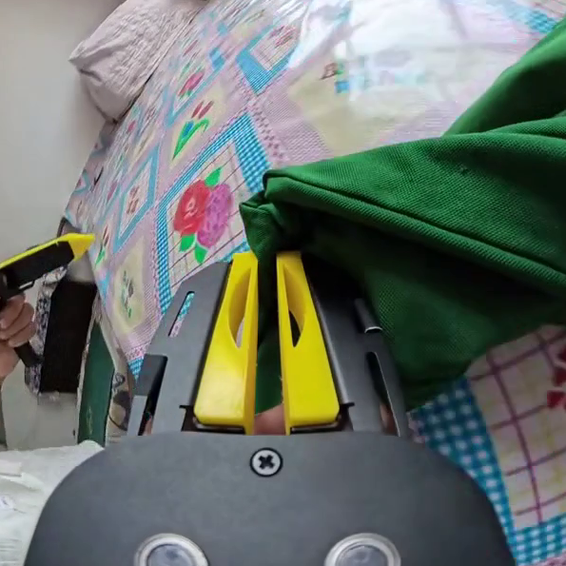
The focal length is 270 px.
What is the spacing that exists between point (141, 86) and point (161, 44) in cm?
32.8

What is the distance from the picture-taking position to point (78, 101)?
1.347 metres

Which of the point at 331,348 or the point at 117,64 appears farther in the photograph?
the point at 117,64

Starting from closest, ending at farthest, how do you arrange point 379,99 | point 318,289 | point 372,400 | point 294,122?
point 372,400
point 318,289
point 379,99
point 294,122

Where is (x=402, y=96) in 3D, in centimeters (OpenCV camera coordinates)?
(7.8, -11.6, 13.5)

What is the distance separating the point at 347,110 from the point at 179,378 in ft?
0.628

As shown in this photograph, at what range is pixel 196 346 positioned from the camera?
7.6cm

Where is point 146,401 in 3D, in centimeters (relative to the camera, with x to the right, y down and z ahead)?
(-3.6, 3.2, 6.3)

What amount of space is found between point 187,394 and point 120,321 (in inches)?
15.56

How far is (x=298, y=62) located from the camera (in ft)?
0.734

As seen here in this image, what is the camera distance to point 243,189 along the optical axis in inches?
8.96

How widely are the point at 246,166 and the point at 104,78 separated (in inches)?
72.30

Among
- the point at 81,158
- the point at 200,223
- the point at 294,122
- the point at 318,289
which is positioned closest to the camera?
the point at 318,289

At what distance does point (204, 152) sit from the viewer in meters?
0.310

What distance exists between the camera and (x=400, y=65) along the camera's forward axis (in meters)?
0.138

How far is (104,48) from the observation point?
1.033m

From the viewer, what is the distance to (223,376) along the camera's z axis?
7.1 centimetres

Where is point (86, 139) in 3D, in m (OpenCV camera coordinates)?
(-1.498, -1.053, 1.512)

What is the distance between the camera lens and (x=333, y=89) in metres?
0.178

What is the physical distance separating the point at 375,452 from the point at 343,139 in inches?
6.88

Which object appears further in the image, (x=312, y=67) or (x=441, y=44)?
(x=312, y=67)

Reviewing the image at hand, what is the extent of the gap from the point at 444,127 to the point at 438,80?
41mm

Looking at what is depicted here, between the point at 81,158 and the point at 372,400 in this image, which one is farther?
the point at 81,158
